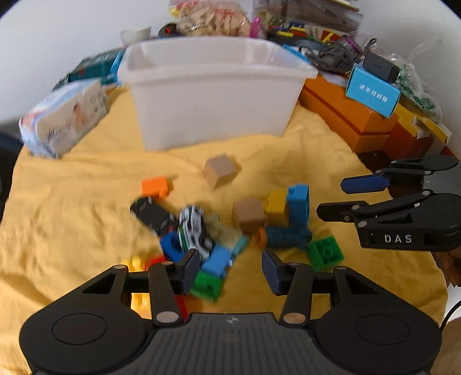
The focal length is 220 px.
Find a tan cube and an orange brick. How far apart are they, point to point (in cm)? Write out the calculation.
Tan cube: pixel (220, 173), depth ≈ 24.9 cm
Orange brick: pixel (156, 186), depth ≈ 24.1 cm
Gap in the image plane ≈ 7.7 cm
Depth gap = 24.9 - 24.1 = 0.8 cm
Total distance = √(gap in the image plane² + depth gap²) = √(7.7² + 0.8²) = 7.7 cm
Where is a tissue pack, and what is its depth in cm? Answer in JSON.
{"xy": [63, 118], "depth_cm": 25.0}
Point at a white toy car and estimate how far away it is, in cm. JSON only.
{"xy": [194, 228], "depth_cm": 20.1}
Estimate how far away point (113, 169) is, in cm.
26.6
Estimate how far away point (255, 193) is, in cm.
26.5
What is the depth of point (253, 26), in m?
0.423
